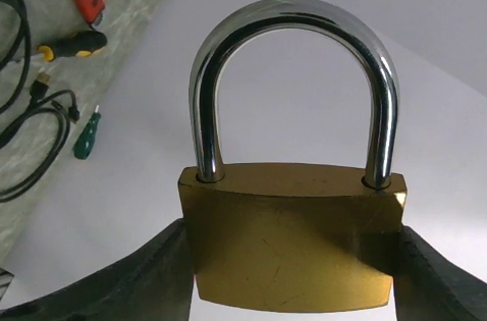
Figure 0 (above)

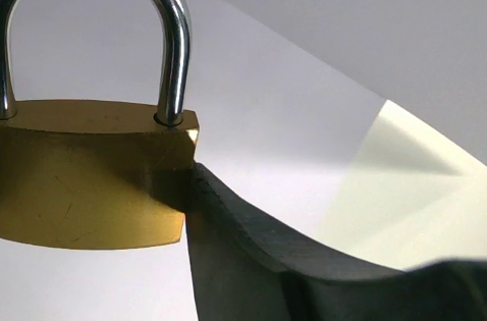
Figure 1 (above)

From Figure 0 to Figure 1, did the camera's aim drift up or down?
down
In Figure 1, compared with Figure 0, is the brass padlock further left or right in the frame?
left
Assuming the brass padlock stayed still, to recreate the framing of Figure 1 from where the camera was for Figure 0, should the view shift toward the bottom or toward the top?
toward the bottom
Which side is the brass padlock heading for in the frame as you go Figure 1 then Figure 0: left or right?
right
